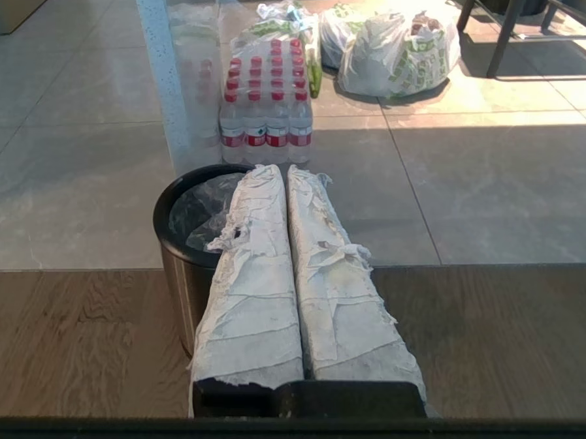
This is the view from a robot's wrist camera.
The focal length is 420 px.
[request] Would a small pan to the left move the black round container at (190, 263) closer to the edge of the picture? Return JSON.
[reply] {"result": "no"}
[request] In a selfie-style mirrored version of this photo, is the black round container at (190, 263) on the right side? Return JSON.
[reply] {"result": "yes"}
